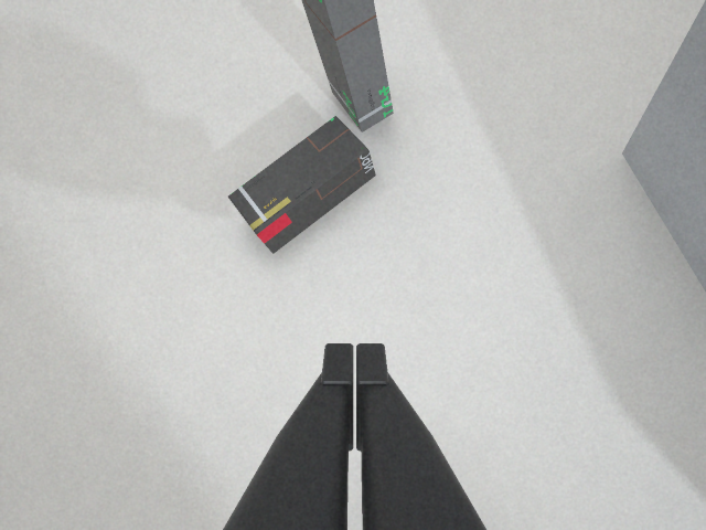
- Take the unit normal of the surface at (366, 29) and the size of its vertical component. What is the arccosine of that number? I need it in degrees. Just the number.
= 90
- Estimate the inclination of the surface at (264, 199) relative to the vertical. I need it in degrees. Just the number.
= 90
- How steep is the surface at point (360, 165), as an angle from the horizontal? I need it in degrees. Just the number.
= 90
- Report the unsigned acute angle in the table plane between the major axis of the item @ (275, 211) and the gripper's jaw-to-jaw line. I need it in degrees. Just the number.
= 37
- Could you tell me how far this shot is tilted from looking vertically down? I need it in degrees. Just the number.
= 23
